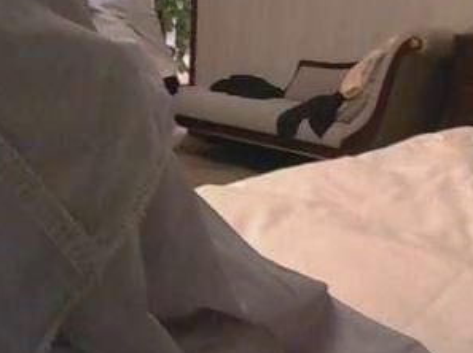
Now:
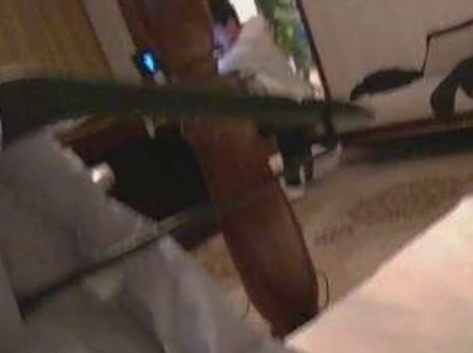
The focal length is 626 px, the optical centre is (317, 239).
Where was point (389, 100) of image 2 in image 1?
[242, 105]
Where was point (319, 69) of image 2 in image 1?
[192, 51]
